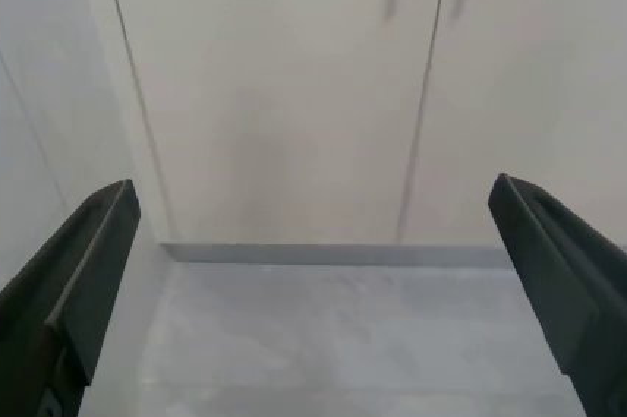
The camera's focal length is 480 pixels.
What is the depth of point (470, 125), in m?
0.596
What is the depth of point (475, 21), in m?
0.512
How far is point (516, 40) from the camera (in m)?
0.524
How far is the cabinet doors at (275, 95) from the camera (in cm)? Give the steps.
Physical size ~ 34.0 cm
Edge pixels: (138, 95), (421, 95)
Size in pixels = 421 - 138 = 283 px
Depth = focal length * physical size / size in pixels = 480 * 34.0 / 283 = 57.7 cm
